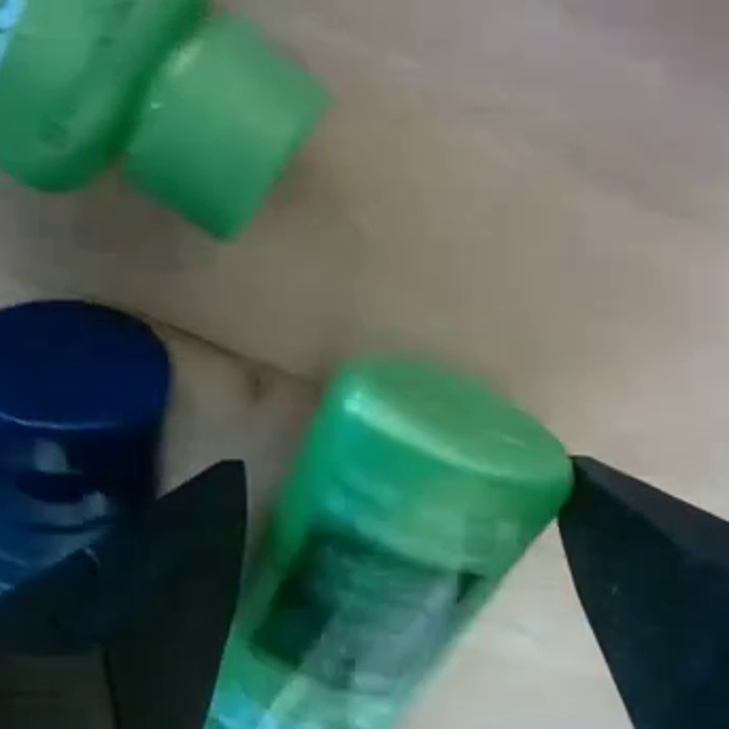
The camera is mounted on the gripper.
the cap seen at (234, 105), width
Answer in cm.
1.6 cm

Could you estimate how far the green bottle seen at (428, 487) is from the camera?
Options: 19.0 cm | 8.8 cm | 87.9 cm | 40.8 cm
8.8 cm

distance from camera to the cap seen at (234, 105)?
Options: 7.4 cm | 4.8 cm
7.4 cm

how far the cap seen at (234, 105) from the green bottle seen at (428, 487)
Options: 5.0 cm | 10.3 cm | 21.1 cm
5.0 cm

